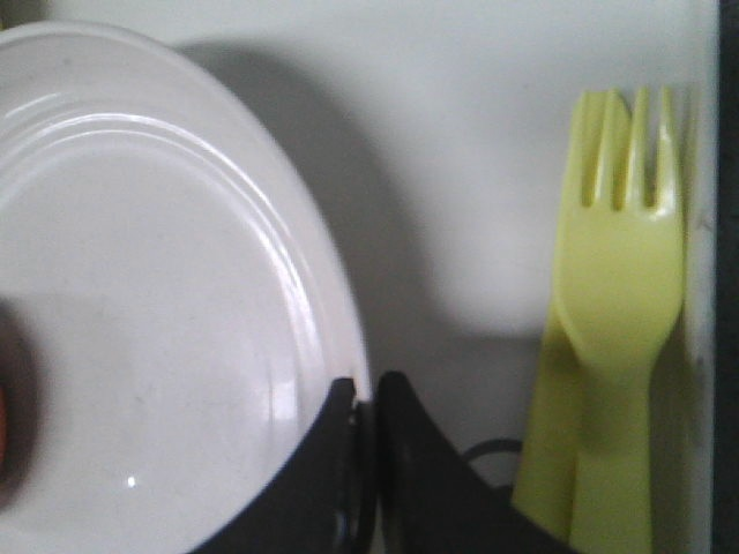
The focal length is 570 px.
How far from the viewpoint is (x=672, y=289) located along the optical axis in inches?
4.41

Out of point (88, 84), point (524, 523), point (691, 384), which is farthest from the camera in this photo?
point (88, 84)

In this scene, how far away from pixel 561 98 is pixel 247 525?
0.114 metres

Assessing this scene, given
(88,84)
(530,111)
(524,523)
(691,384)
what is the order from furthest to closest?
(88,84) → (530,111) → (691,384) → (524,523)

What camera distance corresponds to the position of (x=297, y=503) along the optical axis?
0.233 ft

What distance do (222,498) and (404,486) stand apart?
0.286ft

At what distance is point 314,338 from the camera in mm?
139

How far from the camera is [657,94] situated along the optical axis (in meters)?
0.127

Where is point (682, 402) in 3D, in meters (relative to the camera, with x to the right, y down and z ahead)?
(0.060, 0.026, 0.109)

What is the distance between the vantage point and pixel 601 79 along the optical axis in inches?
5.12

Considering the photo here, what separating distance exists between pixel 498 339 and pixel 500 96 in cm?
6.1

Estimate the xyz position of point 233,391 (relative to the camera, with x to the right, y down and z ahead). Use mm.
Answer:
(-34, 33, 147)

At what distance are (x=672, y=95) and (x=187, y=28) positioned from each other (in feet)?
0.486

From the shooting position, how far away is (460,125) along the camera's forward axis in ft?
0.480

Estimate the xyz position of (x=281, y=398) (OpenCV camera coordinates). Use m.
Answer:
(-0.021, 0.034, 0.142)

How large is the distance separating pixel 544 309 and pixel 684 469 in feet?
0.133

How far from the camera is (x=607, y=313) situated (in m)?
0.115

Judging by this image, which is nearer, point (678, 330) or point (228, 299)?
point (678, 330)

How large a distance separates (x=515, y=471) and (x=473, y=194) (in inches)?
2.57

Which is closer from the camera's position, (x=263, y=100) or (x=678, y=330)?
(x=678, y=330)

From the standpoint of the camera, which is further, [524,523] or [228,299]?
[228,299]

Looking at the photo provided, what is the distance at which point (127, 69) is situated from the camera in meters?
0.153

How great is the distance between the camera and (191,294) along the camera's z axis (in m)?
0.153
